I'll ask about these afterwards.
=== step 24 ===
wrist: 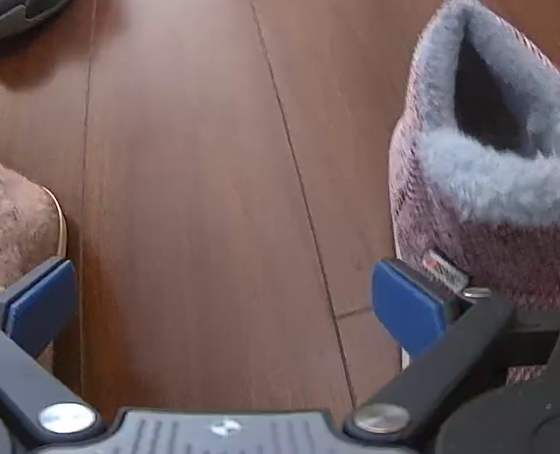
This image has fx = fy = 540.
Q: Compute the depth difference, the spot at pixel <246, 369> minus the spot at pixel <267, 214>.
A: About -4.0 centimetres
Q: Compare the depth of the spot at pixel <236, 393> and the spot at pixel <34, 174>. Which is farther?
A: The spot at pixel <34, 174>
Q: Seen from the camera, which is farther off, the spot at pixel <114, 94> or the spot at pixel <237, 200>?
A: The spot at pixel <114, 94>
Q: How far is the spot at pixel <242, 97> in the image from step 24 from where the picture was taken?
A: About 33.7 centimetres
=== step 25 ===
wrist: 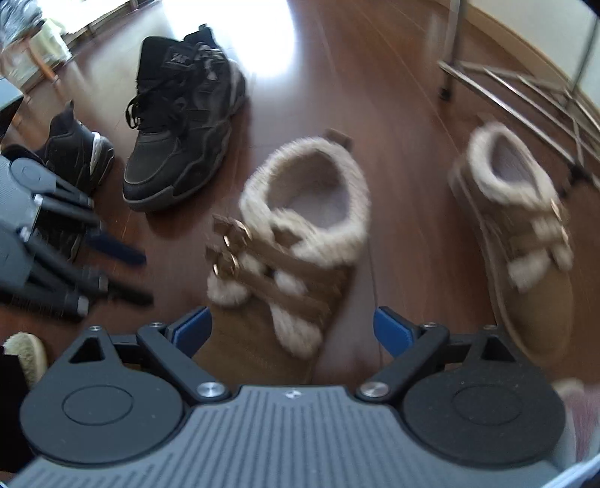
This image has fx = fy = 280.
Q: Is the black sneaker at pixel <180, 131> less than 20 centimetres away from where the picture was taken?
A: No
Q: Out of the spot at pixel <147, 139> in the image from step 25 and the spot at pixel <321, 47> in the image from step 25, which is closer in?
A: The spot at pixel <147, 139> in the image from step 25
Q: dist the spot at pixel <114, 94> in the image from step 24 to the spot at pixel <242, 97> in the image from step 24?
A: About 9.7 centimetres
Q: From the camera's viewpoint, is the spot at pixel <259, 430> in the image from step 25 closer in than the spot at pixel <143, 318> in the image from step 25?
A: Yes
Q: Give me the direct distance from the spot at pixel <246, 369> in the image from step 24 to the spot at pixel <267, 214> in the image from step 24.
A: About 8.6 centimetres
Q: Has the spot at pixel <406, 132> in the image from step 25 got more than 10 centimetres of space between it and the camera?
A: Yes
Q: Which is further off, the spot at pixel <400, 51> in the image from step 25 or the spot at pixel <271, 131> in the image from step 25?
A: The spot at pixel <400, 51> in the image from step 25
